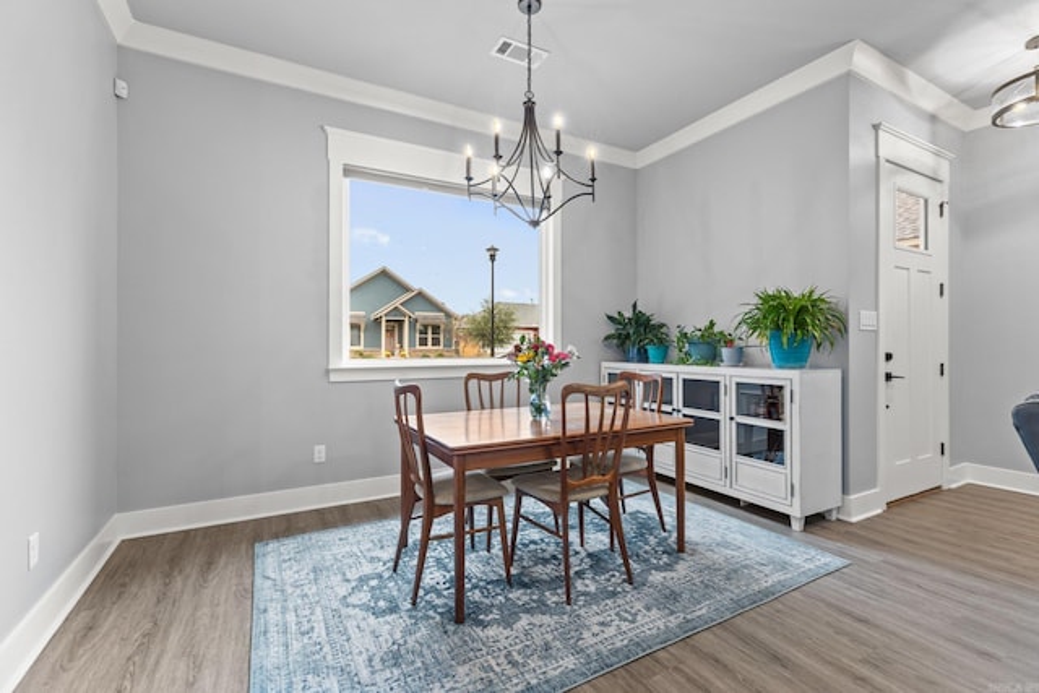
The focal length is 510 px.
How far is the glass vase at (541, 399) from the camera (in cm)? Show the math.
Edges: (539, 382), (539, 421)
True size: about 20.9 cm
Size in pixels = 421 - 382 = 39 px
Distance from the camera = focal length * true size / size in pixels = 510 * 20.9 / 39 = 273.3 cm
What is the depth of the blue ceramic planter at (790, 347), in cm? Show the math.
Edges: (768, 348), (812, 348)
True size: about 28.1 cm
Size in pixels = 812 - 768 = 44 px
Distance from the camera = focal length * true size / size in pixels = 510 * 28.1 / 44 = 325.7 cm
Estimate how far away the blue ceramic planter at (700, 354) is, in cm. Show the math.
Edges: (686, 352), (717, 352)
True size: about 24.0 cm
Size in pixels = 717 - 686 = 31 px
Distance from the camera = focal length * true size / size in pixels = 510 * 24.0 / 31 = 394.8 cm
